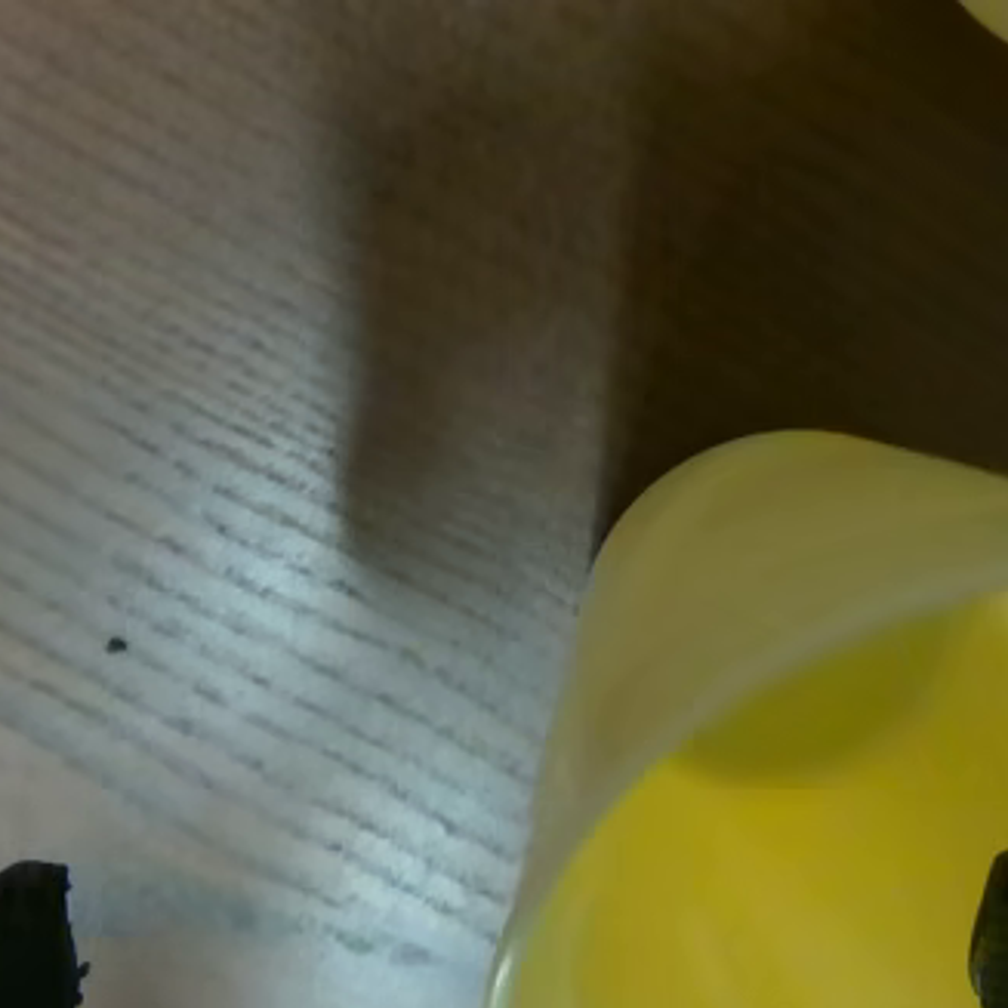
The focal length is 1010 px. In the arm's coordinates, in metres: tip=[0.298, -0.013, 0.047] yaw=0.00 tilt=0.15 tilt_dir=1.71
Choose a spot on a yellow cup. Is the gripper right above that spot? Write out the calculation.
Yellow cup: at (923, 673)
Spot straight below the gripper: (506, 657)
Error right in the image ≈ 0.062 m
Error up in the image ≈ 0.000 m
Image right, in the arm's axes = (cos(yaw), sin(yaw)) = (cos(0.00), sin(0.00)) = (1.000, 0.000)
Image up, in the arm's axes = (-sin(yaw), cos(yaw)) = (0.000, 1.000)
Move = error right × image right + error up × image up = 0.062 × (1.000, 0.000) + 0.000 × (0.000, 1.000) = (0.062, 0.000) m
New position = tip + move = (0.298, -0.013) + (0.062, 0.000) = (0.360, -0.013) m
Distance to move = √(0.062² + 0.000²) = 0.062 m
Lined up (within 0.02 m)? 0.062 ≥ 0.02, so no
